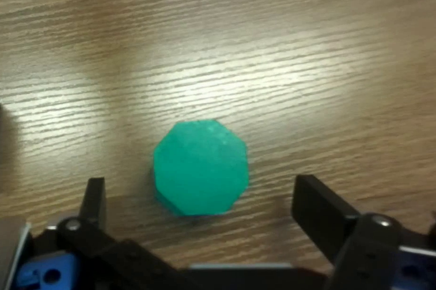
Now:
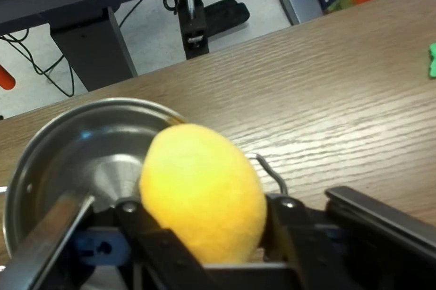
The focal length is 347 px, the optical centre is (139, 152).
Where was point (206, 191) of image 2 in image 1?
moved
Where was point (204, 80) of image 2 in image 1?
out of view
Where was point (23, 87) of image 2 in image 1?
out of view
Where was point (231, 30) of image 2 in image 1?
out of view
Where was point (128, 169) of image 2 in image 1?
out of view
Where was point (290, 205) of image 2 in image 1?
on the gripper
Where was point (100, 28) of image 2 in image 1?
out of view
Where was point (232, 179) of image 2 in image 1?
moved
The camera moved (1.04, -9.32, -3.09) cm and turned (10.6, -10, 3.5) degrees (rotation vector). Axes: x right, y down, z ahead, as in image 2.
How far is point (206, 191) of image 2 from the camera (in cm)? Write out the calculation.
In image 1: it moved, so can't triangulate
Estimated depth ~ 11.8 cm
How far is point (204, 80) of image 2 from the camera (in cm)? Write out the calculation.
In image 1: out of view, so can't triangulate
Estimated depth ~ 27.2 cm
